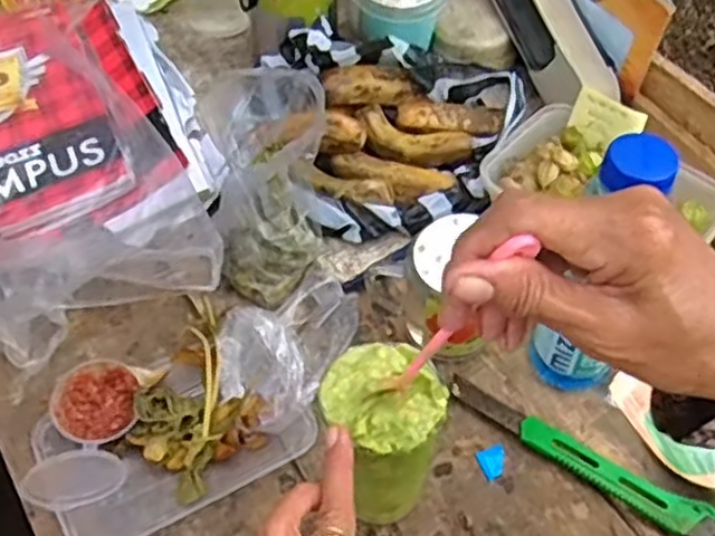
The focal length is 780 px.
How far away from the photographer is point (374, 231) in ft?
2.022

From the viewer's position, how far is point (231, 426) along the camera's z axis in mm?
539

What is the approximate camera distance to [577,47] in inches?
26.40

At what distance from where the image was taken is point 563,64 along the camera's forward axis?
0.665 metres

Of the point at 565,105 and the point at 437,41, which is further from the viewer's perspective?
the point at 437,41

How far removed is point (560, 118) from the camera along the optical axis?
0.645m

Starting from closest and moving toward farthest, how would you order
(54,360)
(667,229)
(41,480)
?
(667,229)
(41,480)
(54,360)

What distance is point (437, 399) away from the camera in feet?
1.385

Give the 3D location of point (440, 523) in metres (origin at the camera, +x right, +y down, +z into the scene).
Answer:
(0.055, 0.168, 0.510)

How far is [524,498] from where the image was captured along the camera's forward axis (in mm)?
519

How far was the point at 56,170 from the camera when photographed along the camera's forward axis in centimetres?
67.7

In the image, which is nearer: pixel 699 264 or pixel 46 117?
pixel 699 264

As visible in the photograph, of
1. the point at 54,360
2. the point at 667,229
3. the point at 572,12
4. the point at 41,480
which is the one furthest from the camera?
the point at 572,12

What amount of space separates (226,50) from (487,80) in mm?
263

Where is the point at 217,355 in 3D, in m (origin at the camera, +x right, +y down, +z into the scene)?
(-0.098, 0.062, 0.560)

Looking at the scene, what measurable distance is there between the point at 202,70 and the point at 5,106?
174 mm

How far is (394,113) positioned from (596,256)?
1.462 feet

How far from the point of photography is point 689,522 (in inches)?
19.39

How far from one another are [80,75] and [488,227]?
569 millimetres

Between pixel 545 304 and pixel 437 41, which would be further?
pixel 437 41

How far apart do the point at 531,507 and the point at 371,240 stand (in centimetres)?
23.5

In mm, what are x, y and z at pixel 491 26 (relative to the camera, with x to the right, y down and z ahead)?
(121, -219, 709)
